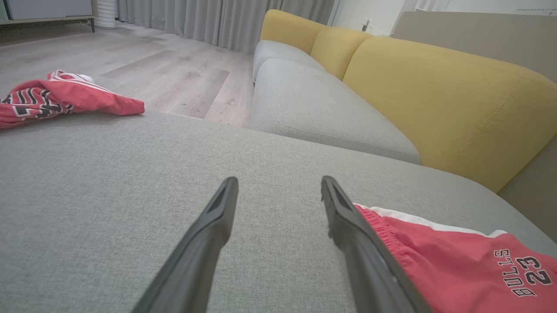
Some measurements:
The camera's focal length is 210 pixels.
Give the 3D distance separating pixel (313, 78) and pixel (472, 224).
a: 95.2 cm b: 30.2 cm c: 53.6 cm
a
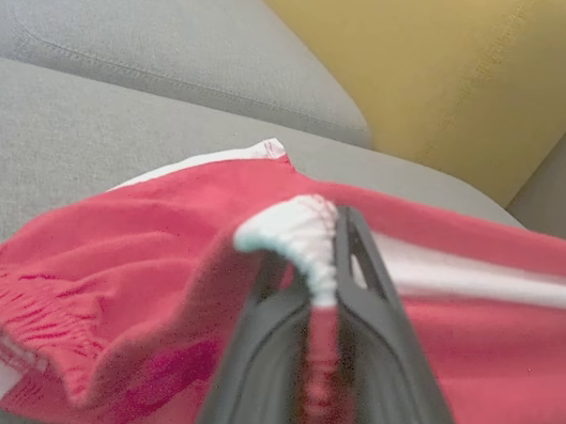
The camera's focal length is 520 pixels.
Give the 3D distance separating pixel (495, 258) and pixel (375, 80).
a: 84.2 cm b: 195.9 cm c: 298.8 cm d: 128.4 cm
a
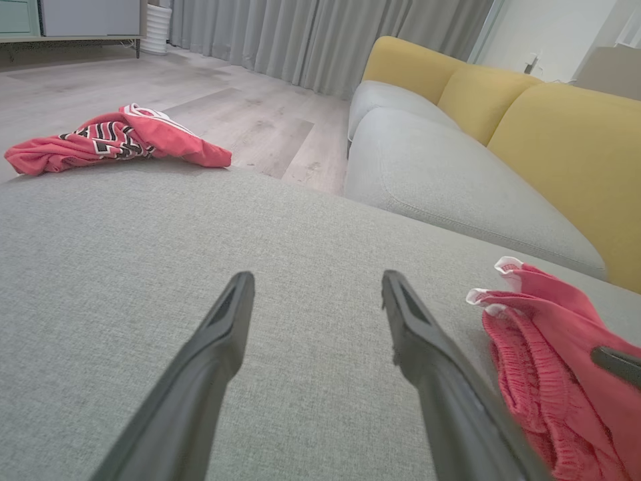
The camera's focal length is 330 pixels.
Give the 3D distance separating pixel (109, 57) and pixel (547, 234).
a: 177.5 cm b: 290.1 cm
b
